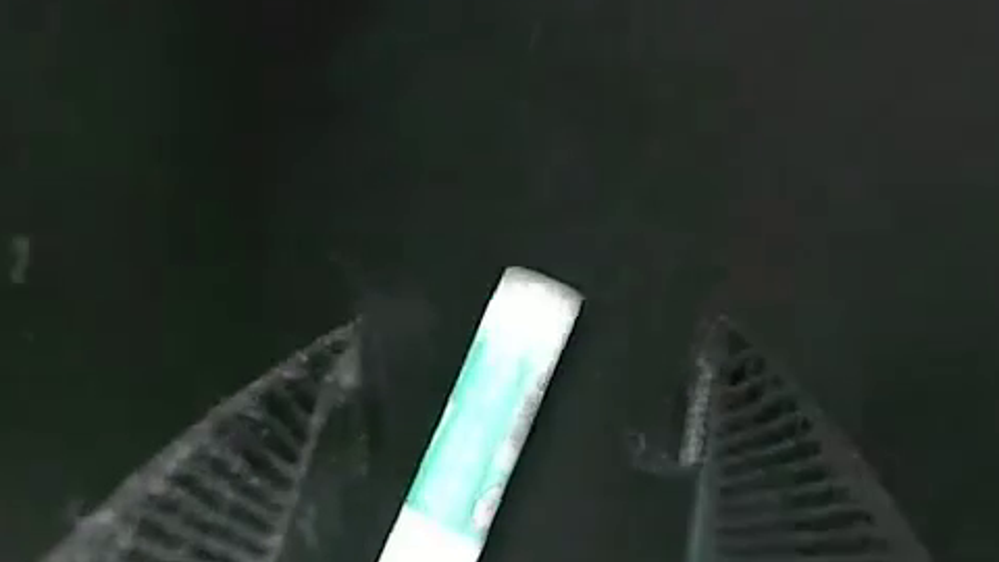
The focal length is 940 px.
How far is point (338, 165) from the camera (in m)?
0.235
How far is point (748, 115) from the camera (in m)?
0.243
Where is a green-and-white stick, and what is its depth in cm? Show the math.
Location: (471, 450)
Opposite edges: (430, 442), (511, 475)
Size in the image = sqrt((511 - 430)^2 + (475 - 442)^2) = 87 px
True size ≈ 2.1 cm
Distance = focal length * true size / size in the image = 940 * 2.1 / 87 = 22.7 cm
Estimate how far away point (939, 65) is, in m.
0.248
